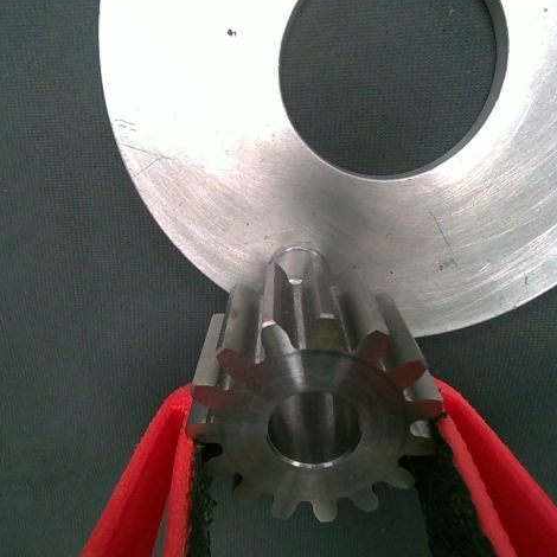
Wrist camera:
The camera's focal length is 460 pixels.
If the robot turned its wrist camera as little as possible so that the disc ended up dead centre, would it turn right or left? right
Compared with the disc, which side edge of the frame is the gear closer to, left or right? left
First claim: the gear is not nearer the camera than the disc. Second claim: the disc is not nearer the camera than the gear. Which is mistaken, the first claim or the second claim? the first claim
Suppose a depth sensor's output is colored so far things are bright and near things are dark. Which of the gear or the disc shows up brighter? the disc
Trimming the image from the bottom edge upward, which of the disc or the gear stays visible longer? the disc
